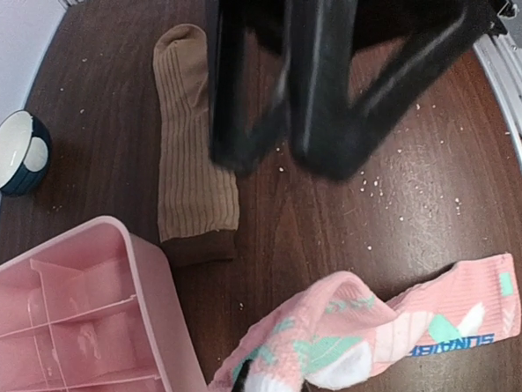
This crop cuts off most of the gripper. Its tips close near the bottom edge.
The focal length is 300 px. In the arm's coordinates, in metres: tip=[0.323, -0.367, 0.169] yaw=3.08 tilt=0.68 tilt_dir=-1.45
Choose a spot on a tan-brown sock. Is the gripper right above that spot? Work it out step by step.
Tan-brown sock: at (198, 193)
Spot straight below the gripper: (270, 374)
Offset right in the image ≈ -0.092 m
Offset up in the image ≈ 0.121 m
Image right, in the arm's axes = (cos(yaw), sin(yaw)) = (cos(3.08), sin(3.08)) = (-0.998, 0.062)
Image up, in the arm's axes = (-sin(yaw), cos(yaw)) = (-0.062, -0.998)
Move = offset right × image right + offset up × image up = -0.092 × (-0.998, 0.062) + 0.121 × (-0.062, -0.998) = (0.084, -0.126) m
Target = tip + move = (0.323, -0.367) + (0.084, -0.126) = (0.407, -0.493) m
Length of the move = √(0.084² + (-0.126)²) = 0.151 m
Lined up (within 0.02 m)? 0.151 ≥ 0.02, so no
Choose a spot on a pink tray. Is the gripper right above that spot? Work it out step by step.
Pink tray: at (86, 343)
Spot straight below the gripper: (270, 374)
Offset right in the image ≈ -0.199 m
Offset up in the image ≈ -0.031 m (measured parallel to the ground, though from here the point appears above the landing spot)
Image right, in the arm's axes = (cos(yaw), sin(yaw)) = (cos(3.08), sin(3.08)) = (-0.998, 0.062)
Image up, in the arm's axes = (-sin(yaw), cos(yaw)) = (-0.062, -0.998)
Move = offset right × image right + offset up × image up = -0.199 × (-0.998, 0.062) + (-0.031) × (-0.062, -0.998) = (0.201, 0.019) m
Target = tip + move = (0.323, -0.367) + (0.201, 0.019) = (0.524, -0.348) m
Length of the move = √(0.201² + 0.019²) = 0.202 m
Lined up (within 0.02 m)? 0.202 ≥ 0.02, so no
